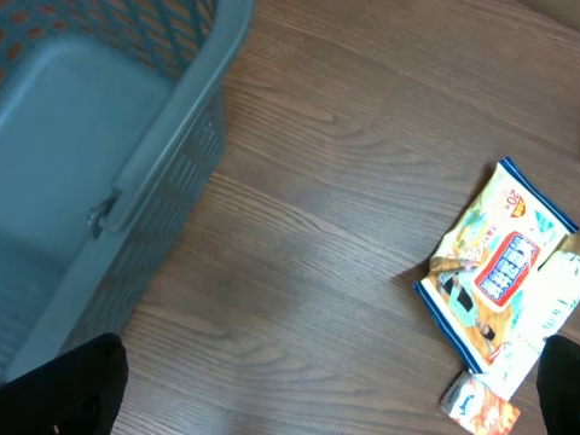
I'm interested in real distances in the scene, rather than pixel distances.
[request] dist point [457, 199] to point [364, 160]?
[reply] Approx. 12.7 cm
[request] What's the depth of point [256, 253] in this frame?
[reply] Approx. 46.3 cm
[request] Checking: how far is point [407, 63] from point [450, 155]?
[reply] Approx. 12.9 cm
[request] Next, the distance between point [574, 102] and point [256, 253].
[reply] Approx. 46.0 cm
